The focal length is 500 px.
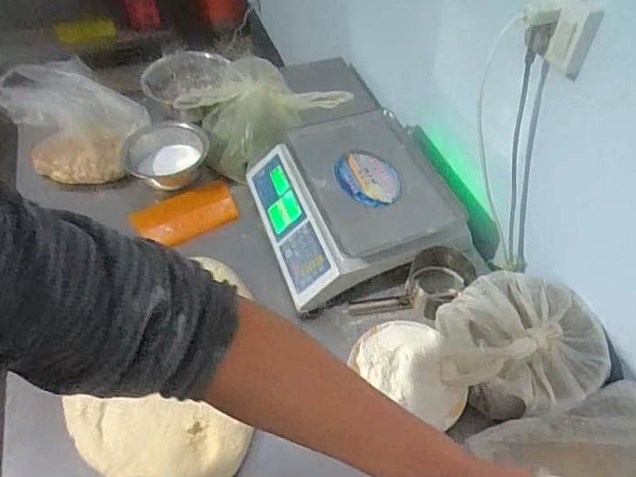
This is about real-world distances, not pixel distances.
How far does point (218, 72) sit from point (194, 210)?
16.24 inches

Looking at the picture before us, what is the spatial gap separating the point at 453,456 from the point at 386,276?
45.7cm

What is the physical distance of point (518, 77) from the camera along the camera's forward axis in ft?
2.24

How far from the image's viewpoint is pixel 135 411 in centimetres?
72.2

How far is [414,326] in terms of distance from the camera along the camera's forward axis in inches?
30.67

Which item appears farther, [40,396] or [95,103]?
[95,103]

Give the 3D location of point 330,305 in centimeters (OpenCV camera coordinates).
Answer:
(2.3, 11.6, 88.2)

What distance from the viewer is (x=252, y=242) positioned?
95.7cm

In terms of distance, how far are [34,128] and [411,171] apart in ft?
2.66

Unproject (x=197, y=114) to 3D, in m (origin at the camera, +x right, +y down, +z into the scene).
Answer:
(-0.268, -0.277, 1.125)

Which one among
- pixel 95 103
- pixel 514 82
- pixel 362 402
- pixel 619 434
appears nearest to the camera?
pixel 362 402

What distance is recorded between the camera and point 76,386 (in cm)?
36.2

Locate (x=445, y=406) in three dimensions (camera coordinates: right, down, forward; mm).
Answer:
(178, 232, 701)

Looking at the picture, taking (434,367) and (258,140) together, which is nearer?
(434,367)

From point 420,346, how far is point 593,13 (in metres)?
0.51

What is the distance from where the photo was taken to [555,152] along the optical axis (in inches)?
30.60

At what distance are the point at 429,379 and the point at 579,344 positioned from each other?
0.21 meters

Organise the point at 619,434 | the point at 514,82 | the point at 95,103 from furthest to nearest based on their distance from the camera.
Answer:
the point at 95,103 > the point at 514,82 > the point at 619,434

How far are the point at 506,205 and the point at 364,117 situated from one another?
1.093ft

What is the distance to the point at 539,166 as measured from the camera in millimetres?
805

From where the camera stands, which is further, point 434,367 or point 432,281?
point 432,281

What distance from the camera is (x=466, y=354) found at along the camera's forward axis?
0.66 meters

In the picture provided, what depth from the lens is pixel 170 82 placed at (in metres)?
1.19
